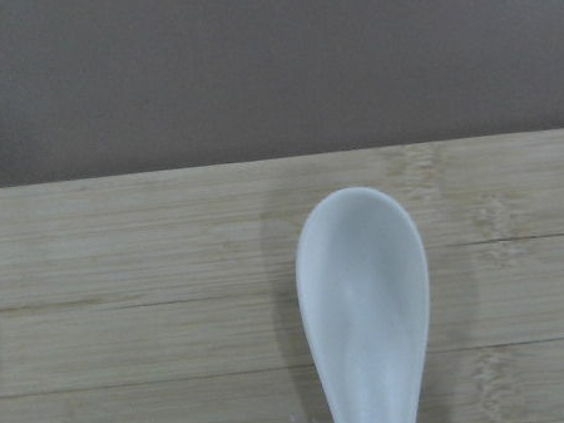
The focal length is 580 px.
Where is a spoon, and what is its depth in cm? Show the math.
Location: (361, 262)
Edges: (307, 340), (425, 340)
Span in pixels = 425 - 307 = 118 px
True span ≈ 3.3 cm
Depth = focal length * true span / span in pixels = 580 * 3.3 / 118 = 16.2 cm
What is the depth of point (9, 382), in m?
0.171
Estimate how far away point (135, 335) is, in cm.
17.4
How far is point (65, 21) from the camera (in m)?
0.210
